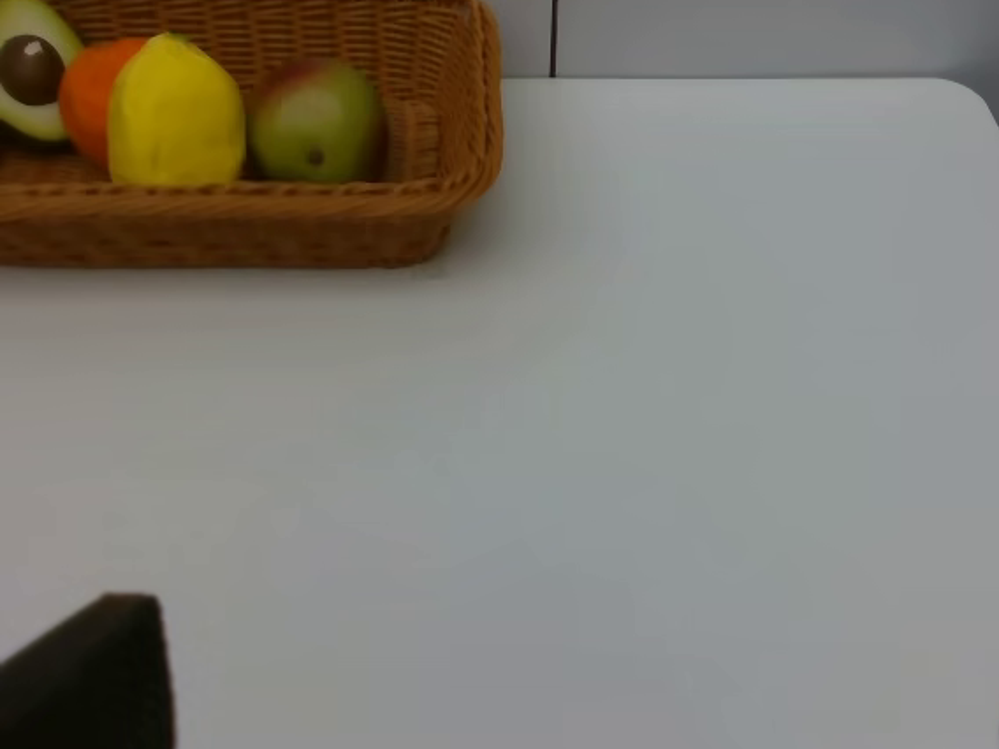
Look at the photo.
Are the gripper fingertips closer than 0.8 metres to the orange-tan basket at pixel <352, 238>? Answer: yes
